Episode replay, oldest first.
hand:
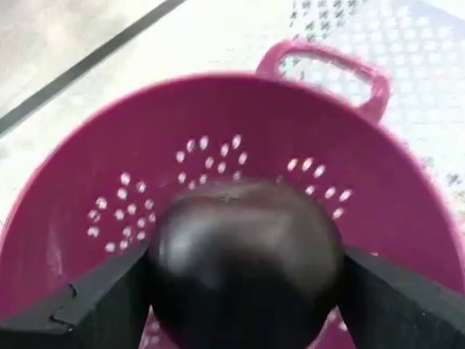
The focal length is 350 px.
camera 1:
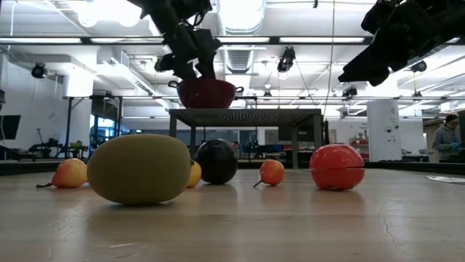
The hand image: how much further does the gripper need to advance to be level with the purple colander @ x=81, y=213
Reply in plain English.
Roughly 41 mm.
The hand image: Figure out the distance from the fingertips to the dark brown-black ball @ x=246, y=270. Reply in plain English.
Around 32 mm, I'd say.
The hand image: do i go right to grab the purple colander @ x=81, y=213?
no
